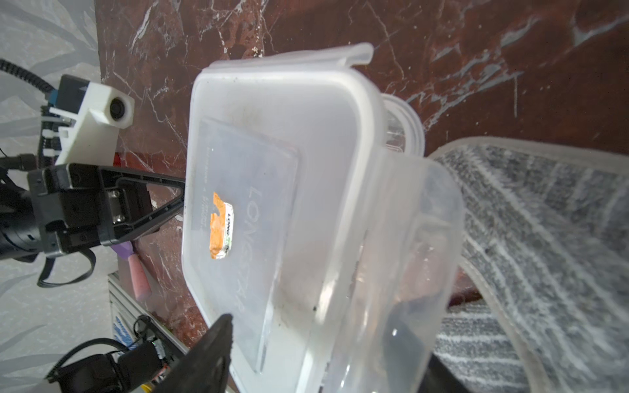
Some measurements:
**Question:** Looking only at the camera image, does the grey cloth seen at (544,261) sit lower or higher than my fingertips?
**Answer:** higher

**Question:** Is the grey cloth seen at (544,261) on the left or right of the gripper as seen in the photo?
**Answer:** right

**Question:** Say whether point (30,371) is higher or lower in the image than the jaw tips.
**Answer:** lower

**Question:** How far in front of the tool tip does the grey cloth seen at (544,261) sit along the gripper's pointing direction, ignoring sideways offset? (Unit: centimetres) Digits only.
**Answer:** 2.7

